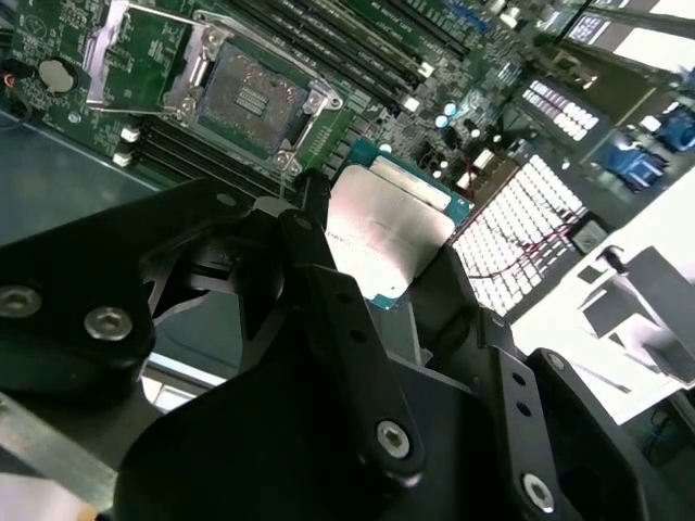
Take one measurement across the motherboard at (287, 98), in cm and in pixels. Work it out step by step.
Actual span ≈ 32.1 cm
Opposite edges: (26, 98), (507, 98)
Span in the image = 507 − 26 = 481 px
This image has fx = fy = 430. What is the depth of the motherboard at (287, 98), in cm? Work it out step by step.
Depth = focal length × actual span ÷ span in the image = 430 × 32.1 ÷ 481 = 28.7 cm
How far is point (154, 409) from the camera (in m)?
0.07
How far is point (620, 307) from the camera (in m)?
0.37
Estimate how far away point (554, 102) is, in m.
0.23
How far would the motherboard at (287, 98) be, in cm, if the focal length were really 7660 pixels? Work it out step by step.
Depth = focal length × actual span ÷ span in the image = 7660 × 32.1 ÷ 481 = 511.2 cm
